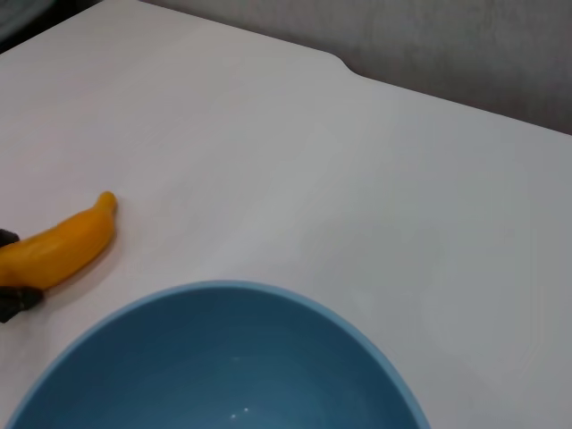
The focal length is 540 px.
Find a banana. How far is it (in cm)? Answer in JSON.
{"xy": [67, 247], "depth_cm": 38.4}
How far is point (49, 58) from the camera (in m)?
0.687
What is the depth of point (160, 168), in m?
0.493
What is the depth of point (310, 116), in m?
0.529
